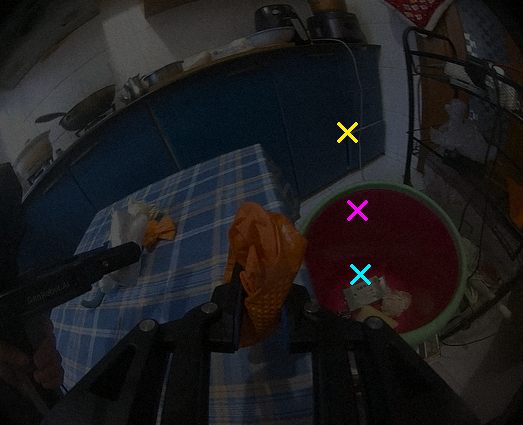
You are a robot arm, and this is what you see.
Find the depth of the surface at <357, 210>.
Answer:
Approx. 32.5 centimeters.
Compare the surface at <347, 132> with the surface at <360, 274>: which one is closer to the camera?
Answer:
The surface at <360, 274>.
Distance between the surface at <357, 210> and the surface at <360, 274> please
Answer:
Approx. 19.5 centimeters.
